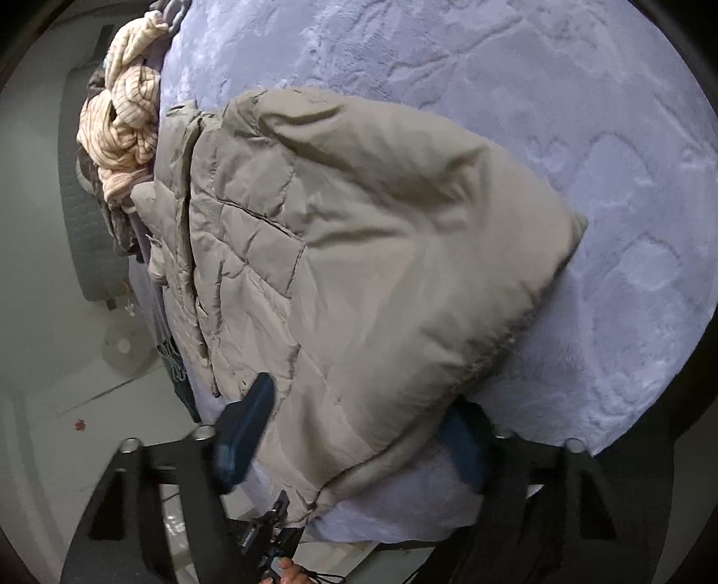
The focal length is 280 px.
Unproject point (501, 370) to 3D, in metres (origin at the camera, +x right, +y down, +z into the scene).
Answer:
(0.059, 0.026, 0.093)

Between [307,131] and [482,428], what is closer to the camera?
[482,428]

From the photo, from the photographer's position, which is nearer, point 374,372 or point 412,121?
point 412,121

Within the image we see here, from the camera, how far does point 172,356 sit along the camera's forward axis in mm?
876

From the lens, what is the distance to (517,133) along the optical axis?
0.067 meters

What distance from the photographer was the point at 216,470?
63mm

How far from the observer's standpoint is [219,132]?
0.170m

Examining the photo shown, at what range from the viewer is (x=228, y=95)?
190 mm

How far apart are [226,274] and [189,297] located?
0.599 ft

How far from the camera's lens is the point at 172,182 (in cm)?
24.3

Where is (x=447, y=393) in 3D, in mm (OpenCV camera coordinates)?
(32, 30, 85)

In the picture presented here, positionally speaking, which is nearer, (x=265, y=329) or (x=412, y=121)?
(x=412, y=121)

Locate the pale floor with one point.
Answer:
[39,292]

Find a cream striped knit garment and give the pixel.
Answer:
(123,134)

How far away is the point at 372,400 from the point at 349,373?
0.016 metres

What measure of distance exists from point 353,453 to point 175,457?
3.34 inches

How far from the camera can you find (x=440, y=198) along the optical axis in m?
0.081

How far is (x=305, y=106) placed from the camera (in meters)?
0.093

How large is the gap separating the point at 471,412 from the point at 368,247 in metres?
0.072
